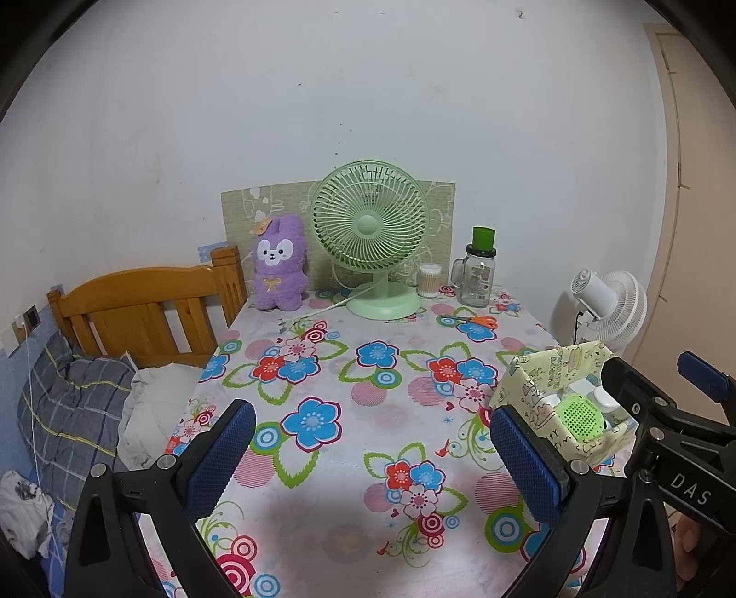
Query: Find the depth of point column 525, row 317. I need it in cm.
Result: Its depth is about 60.3 centimetres.
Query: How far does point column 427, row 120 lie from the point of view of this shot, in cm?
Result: Looks like 55.0 centimetres.
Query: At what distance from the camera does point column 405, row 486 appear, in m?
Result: About 0.278 metres.
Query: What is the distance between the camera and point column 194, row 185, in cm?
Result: Maybe 55.8 centimetres.
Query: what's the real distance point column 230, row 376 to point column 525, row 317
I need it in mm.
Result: Roughly 639 millimetres.
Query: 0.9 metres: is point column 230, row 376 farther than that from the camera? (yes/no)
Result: no
